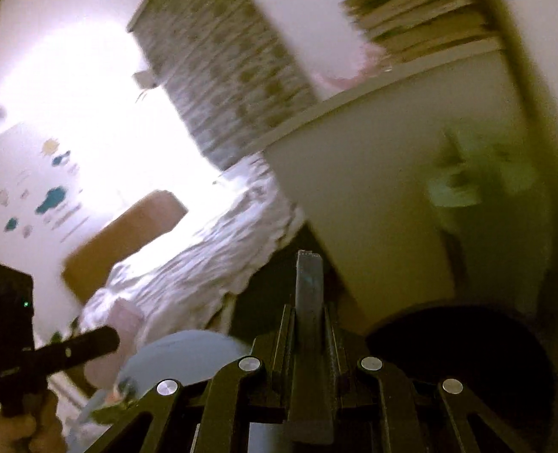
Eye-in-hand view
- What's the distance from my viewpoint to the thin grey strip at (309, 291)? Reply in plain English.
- Its depth is about 0.11 m.
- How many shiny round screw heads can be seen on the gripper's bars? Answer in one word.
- Four
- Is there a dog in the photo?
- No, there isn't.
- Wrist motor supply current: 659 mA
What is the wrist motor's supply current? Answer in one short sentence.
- The wrist motor's supply current is 659 mA.
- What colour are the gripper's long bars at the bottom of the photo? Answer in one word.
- Black
